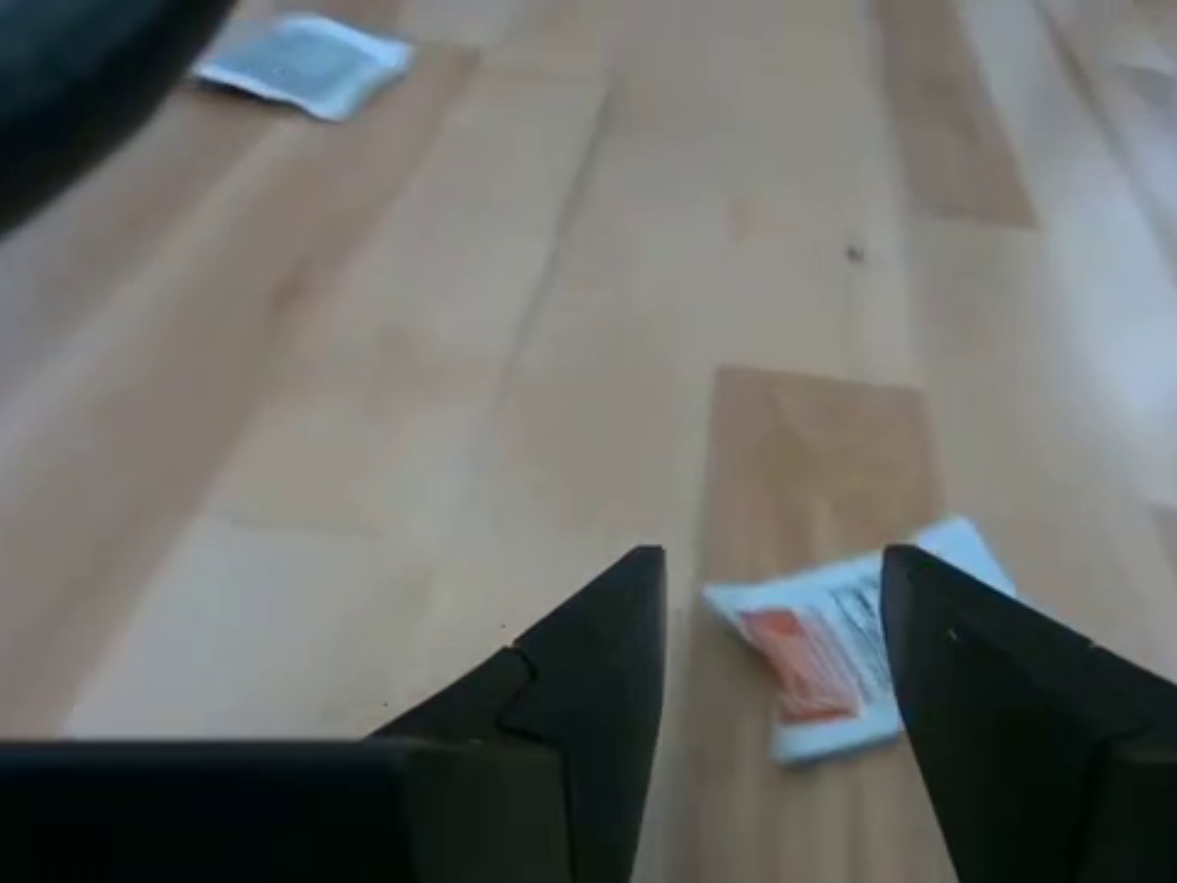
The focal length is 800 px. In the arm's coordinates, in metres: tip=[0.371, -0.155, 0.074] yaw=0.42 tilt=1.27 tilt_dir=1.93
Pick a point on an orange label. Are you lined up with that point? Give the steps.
Orange label: pixel (790, 636)
Going straight down, the gripper lands at: (743, 699)
Offset right in the picture: about 0.008 m
Offset up in the picture: about 0.011 m
Picture right, in the arm's axes = (cos(yaw), sin(yaw)) = (cos(0.42), sin(0.42)) = (0.913, 0.408)
Picture up, in the arm's axes = (-sin(yaw), cos(yaw)) = (-0.408, 0.913)
Move = offset right * picture right + offset up * picture up = 0.008 * (0.913, 0.408) + 0.011 * (-0.408, 0.913) = (0.003, 0.013) m
Goal = tip + move = (0.371, -0.155) + (0.003, 0.013) = (0.374, -0.142) m
Distance to move = sqrt(0.003^2 + 0.013^2) = 0.013 m
Lined up (within 0.02 m)? 0.013 < 0.02, so yes
